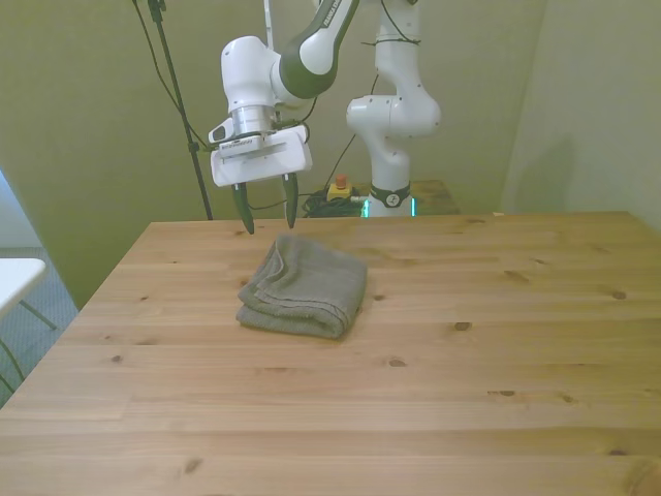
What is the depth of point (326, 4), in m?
0.71
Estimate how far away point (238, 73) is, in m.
0.71
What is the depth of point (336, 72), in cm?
71.5
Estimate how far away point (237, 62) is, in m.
0.71
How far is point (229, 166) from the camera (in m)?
0.77
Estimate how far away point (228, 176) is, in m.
0.78
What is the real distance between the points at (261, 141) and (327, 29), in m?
0.22
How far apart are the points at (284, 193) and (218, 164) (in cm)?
14.7
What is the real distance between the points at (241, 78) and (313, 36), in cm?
14.4
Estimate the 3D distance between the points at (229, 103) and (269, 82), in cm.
8.3
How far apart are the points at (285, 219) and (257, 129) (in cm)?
16.8
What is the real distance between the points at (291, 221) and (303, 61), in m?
0.28
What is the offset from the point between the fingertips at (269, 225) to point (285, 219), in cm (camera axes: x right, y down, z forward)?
3.5, -1.0, -2.6
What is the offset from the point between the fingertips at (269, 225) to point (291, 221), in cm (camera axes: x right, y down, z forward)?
4.5, -0.7, -1.4
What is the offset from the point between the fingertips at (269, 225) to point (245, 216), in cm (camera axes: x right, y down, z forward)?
-4.6, -1.8, 0.2
